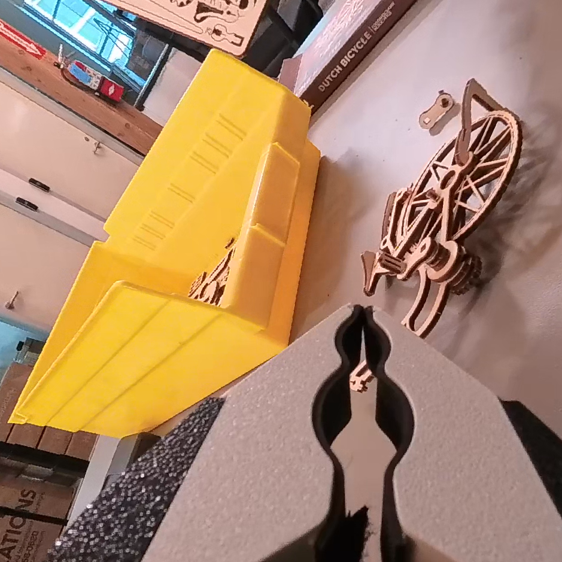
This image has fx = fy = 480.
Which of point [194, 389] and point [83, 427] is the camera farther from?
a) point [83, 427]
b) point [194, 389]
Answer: a)
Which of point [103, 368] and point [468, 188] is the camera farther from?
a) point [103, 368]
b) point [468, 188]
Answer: a)
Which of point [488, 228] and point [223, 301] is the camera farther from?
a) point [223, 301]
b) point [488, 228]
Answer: a)
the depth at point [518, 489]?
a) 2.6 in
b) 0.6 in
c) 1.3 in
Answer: a)
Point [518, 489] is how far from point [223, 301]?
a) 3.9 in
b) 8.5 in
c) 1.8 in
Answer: b)
